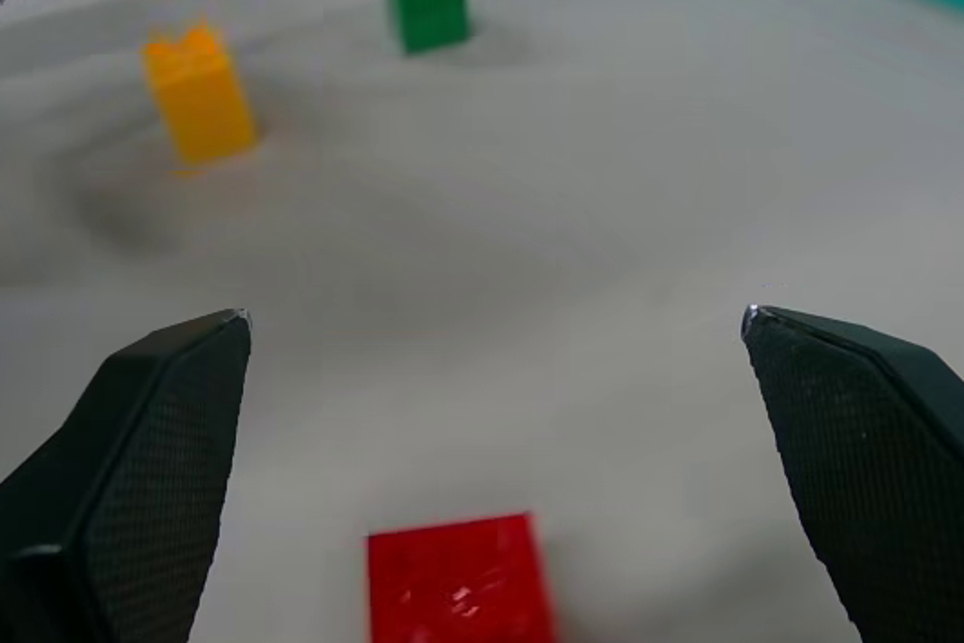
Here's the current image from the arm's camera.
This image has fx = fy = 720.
Q: What is the longest dimension of the yellow cube?
A: Approximately 4.4 centimeters
Q: Determine whether the yellow cube is wider than 4 centimeters.
A: No
Q: Please report the distance between the lens and the yellow cube.
A: Approximately 24.8 centimeters
